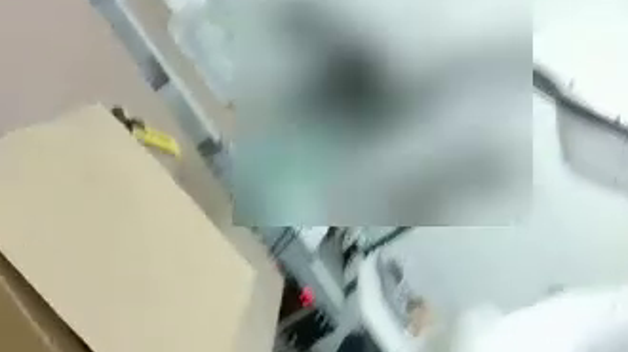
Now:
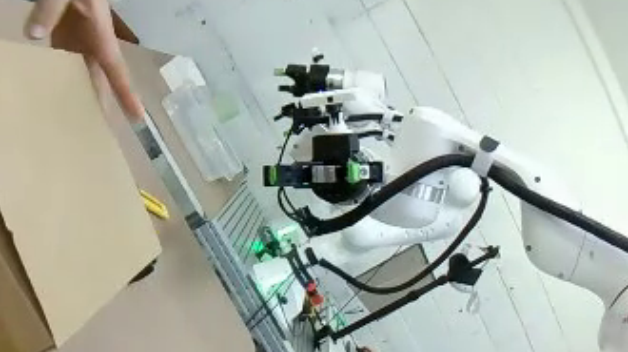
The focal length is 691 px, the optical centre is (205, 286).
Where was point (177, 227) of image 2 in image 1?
[189, 163]
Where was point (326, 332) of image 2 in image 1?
[355, 249]
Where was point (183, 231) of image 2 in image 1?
[196, 167]
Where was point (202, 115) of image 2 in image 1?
[210, 34]
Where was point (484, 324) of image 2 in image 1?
[513, 229]
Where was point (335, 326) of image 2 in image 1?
[364, 242]
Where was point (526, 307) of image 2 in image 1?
[555, 210]
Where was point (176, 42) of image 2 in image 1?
out of view
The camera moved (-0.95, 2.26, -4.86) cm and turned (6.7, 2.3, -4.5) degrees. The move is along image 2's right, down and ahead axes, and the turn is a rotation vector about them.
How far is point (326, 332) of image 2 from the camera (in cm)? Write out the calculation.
Same point in image 1: (355, 249)
Lens distortion: small
Corrected for the turn = (355, 249) rotated by (-6.7, -2.3, 4.5) degrees = (326, 341)
Shift in y = 341 - 332 = 9 px, too small to triangulate
Depth ~ 242.6 cm
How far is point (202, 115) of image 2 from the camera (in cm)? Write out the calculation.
Same point in image 1: (210, 34)
Lens distortion: too large to triangulate
Depth ~ 210.3 cm
